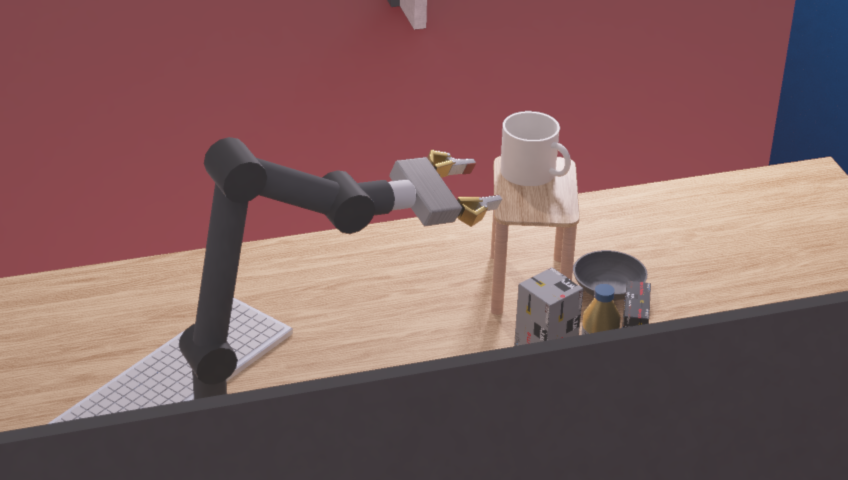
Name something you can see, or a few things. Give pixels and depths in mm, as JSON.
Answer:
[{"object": "mug", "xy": [531, 149], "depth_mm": 2836}]

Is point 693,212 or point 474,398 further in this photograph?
point 693,212

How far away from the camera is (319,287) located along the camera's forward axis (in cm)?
295.9

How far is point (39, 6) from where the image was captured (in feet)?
18.823

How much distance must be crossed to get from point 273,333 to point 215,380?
0.304 m

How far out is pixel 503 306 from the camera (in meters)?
2.911

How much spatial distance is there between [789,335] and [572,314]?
1.714 ft

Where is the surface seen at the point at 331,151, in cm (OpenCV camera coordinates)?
(-26.3, -25.2, 506.9)

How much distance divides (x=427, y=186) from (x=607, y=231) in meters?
0.651

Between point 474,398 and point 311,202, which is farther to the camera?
point 311,202

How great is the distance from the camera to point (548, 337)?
264.1cm

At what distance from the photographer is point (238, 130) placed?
5149 mm

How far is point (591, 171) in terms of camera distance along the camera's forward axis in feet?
16.462

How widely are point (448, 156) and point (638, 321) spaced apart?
0.376m

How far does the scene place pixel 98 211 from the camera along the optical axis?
4793mm

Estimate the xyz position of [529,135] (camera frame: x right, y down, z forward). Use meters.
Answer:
(0.173, -0.172, 2.924)

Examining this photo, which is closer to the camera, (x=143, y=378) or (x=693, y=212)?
(x=143, y=378)

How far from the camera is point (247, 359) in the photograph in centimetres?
277.8
